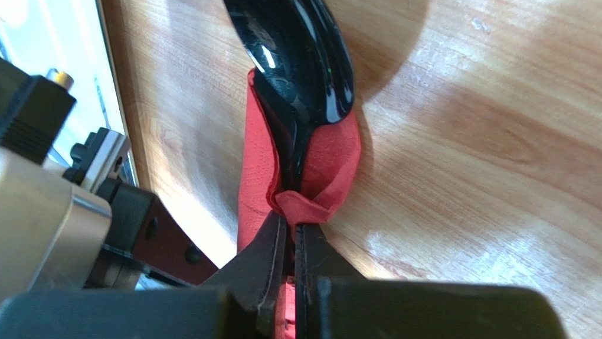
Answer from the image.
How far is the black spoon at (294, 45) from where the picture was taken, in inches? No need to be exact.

Somewhere near 4 inches.

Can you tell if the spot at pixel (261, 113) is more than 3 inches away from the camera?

yes

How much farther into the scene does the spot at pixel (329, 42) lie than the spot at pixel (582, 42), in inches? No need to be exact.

The spot at pixel (329, 42) sits 1 inch further back.

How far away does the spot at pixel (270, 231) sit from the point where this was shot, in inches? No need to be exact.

5 inches from the camera.

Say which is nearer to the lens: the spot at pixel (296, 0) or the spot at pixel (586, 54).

Pretty sure it's the spot at pixel (586, 54).

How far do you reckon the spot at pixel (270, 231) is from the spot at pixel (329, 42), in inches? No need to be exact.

Just about 2 inches.

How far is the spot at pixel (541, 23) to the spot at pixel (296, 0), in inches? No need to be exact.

Best guess: 2 inches.

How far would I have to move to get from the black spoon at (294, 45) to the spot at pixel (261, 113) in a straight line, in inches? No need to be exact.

That's roughly 1 inch.

